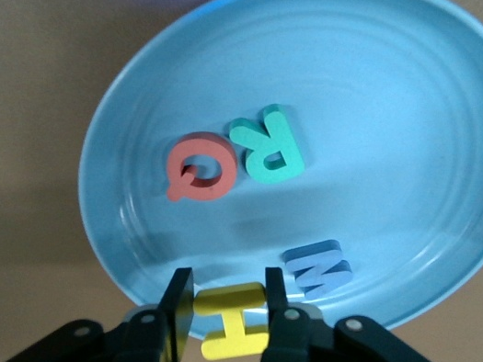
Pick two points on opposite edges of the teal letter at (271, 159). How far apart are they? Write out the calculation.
Actual size ≈ 2.9 cm
Edge pixels: (256, 123), (280, 181)
Apparent size = √((280 − 256)² + (181 − 123)²) = 63 px
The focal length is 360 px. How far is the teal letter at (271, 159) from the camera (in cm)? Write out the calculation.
Distance from the camera = focal length × actual size ÷ apparent size = 360 × 2.9 ÷ 63 = 16.6 cm
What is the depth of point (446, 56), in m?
0.139
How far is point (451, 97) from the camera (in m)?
0.151
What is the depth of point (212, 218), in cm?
18.0
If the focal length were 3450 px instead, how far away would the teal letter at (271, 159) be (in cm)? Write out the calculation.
Distance from the camera = focal length × actual size ÷ apparent size = 3450 × 2.9 ÷ 63 = 158.8 cm
